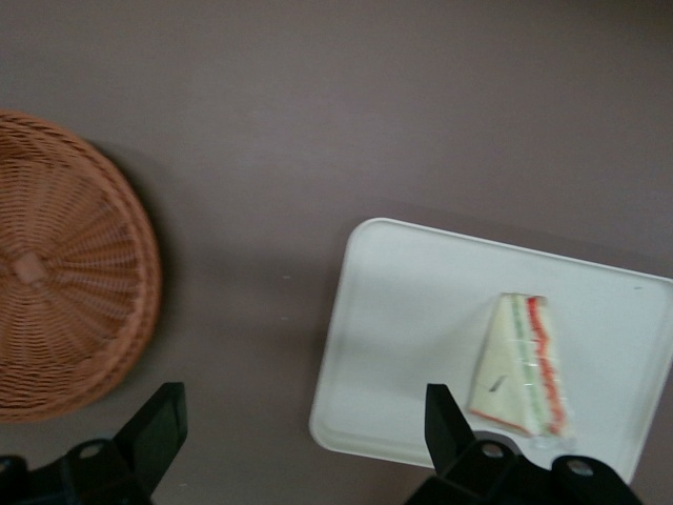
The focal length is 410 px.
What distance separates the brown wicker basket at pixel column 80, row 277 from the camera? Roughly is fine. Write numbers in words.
forty-two centimetres
